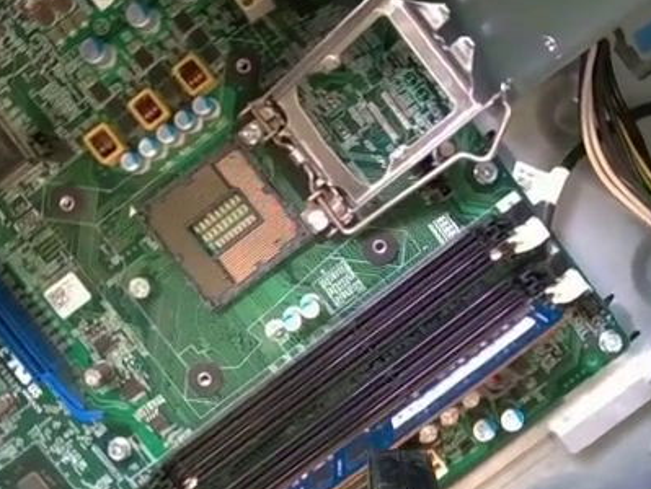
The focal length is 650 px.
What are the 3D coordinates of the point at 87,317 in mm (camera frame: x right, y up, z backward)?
(-81, -25, -223)

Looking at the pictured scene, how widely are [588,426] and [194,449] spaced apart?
138mm

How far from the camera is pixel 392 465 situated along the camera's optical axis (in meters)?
0.145

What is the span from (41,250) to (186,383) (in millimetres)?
67

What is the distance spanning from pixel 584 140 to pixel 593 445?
112 millimetres

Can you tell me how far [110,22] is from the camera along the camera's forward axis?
0.219m

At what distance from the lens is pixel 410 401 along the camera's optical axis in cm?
20.4

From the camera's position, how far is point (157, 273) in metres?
0.222

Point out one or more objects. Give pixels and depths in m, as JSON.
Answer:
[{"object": "open CPU socket", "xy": [222, 225], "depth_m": 0.220}, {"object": "blue strip", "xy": [460, 383], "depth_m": 0.187}, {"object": "green motherboard", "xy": [77, 87], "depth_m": 0.220}]

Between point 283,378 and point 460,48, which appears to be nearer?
point 460,48

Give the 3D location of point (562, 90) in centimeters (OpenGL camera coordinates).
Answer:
(8.3, 5.4, -22.4)

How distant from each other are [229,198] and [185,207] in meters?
0.015

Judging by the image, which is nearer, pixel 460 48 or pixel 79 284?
pixel 460 48

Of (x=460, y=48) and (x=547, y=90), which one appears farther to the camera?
(x=547, y=90)

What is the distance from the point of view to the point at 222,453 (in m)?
0.216

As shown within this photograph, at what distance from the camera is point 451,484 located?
9.02 inches

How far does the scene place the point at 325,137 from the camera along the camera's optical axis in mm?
218

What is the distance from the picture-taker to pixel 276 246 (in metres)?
0.217
